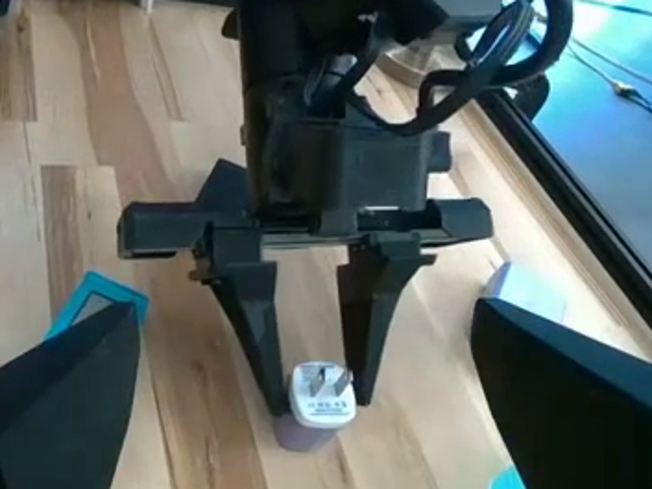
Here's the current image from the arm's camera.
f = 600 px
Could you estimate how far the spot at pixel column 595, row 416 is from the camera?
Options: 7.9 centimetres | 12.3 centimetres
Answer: 7.9 centimetres
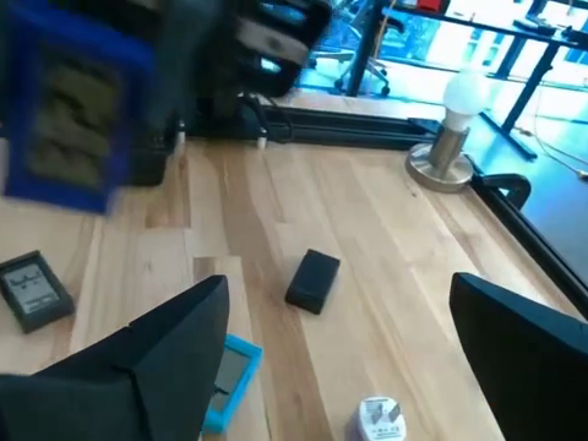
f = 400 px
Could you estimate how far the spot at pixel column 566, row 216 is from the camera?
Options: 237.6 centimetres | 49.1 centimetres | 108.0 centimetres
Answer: 237.6 centimetres
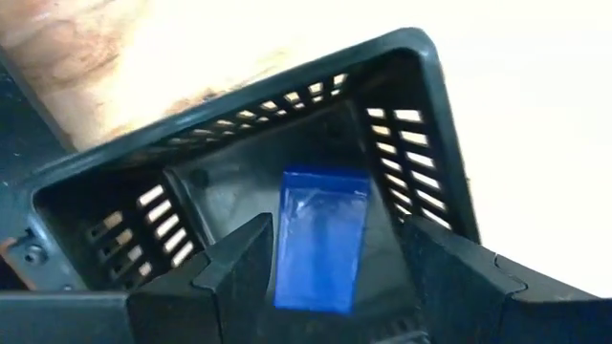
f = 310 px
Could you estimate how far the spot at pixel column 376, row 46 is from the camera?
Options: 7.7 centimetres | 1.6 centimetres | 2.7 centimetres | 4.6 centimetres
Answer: 7.7 centimetres
